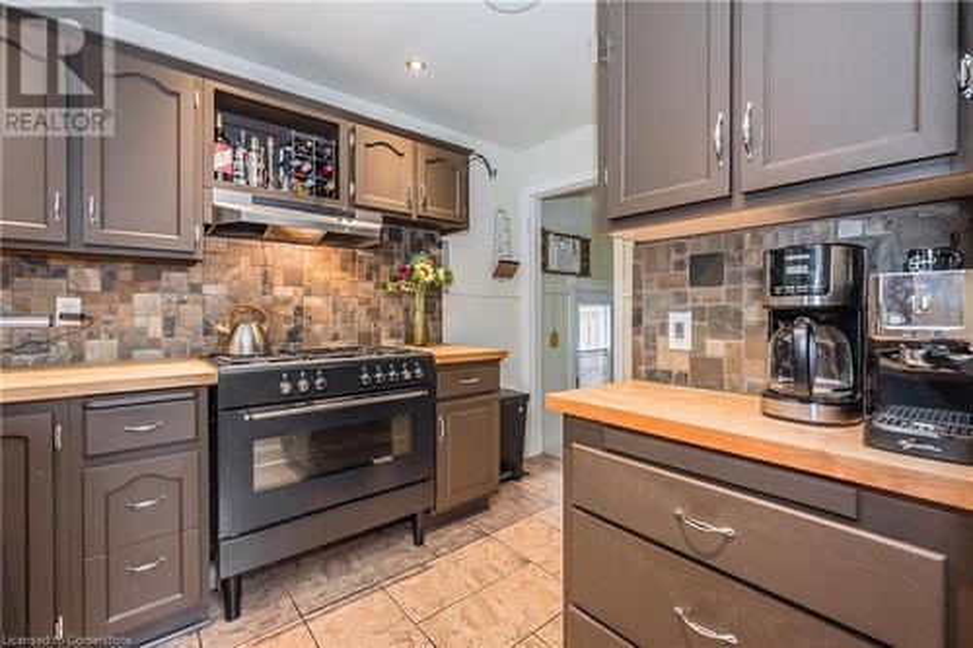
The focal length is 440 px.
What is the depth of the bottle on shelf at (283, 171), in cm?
233.0
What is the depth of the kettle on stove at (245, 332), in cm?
211.7
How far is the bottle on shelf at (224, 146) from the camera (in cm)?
205.1
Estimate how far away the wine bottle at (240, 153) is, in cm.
212.9
